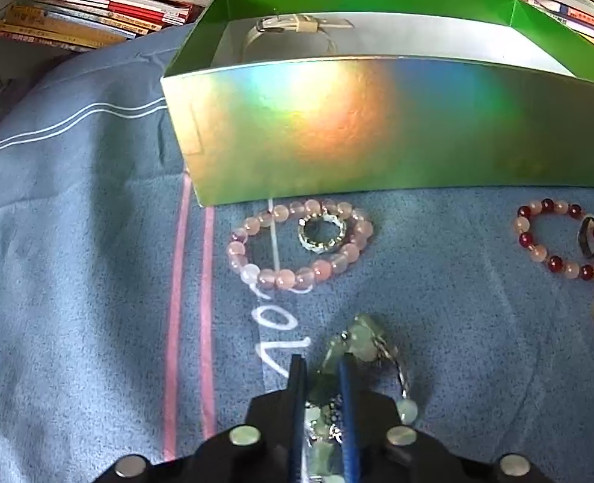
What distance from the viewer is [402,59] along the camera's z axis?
0.12 metres

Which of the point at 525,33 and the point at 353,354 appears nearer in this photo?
the point at 353,354

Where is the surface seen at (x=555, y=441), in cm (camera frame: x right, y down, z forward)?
(9.4, 7.1, 9.6)

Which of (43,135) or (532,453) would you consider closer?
(532,453)

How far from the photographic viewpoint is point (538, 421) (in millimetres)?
102

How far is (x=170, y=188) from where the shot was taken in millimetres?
195

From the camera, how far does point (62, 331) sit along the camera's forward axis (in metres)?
0.14

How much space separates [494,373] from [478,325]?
21 mm

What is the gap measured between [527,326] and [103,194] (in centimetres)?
22.4

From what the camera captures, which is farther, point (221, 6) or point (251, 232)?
point (221, 6)

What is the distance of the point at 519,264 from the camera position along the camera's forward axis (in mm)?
148

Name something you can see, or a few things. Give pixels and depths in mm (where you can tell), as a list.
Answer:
- green jade bead bracelet (361, 341)
- dark ring (589, 238)
- shiny green box (410, 129): 150 mm
- pale watch (294, 25): 200 mm
- pink bracelet (237, 246)
- silver ring (312, 245)

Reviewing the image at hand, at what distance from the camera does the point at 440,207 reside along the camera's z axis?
0.17 meters

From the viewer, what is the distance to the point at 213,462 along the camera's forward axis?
0.06m

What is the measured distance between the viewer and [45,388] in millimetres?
123

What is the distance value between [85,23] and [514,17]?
478mm

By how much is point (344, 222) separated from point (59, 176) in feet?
0.65

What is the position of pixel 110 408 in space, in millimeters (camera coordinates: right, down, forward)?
(-72, 61, 118)
